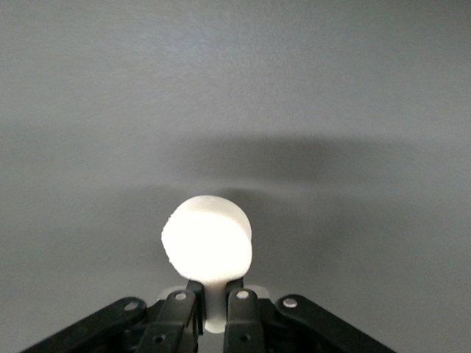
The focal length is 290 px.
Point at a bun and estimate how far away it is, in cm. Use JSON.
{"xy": [207, 246], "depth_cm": 13.2}
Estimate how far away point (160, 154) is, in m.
0.196
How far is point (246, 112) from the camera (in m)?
0.188
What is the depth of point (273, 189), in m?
0.201
